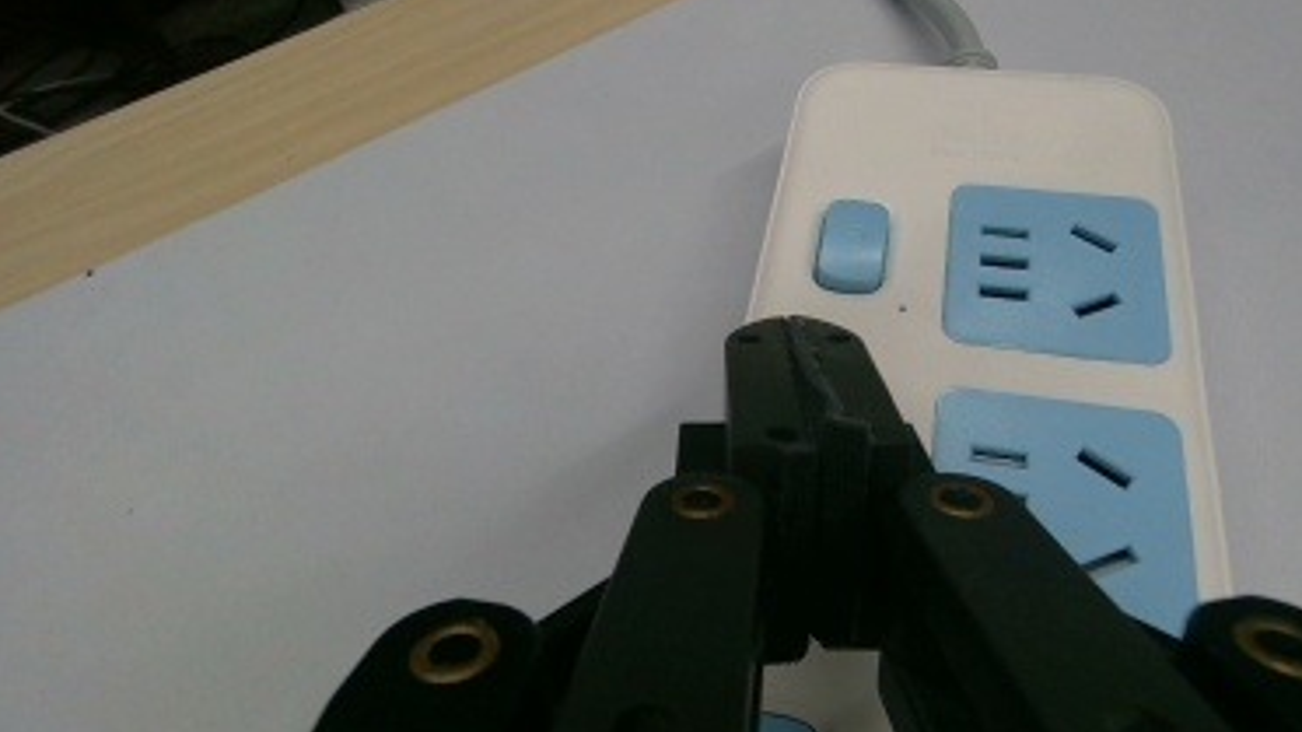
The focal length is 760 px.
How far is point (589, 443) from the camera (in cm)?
14.9
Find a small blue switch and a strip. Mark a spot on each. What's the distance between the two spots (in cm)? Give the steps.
Small blue switch: at (852, 243), depth ≈ 13.0 cm
Strip: at (1023, 155), depth ≈ 13.9 cm
Difference in the image plane ≈ 3.8 cm
Depth difference = 13.9 - 13.0 = 0.9 cm
Total distance = √(difference in the image plane² + depth difference²) = √(3.8² + 0.9²) = 3.9 cm
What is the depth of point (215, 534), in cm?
14.5
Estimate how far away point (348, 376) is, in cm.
16.1
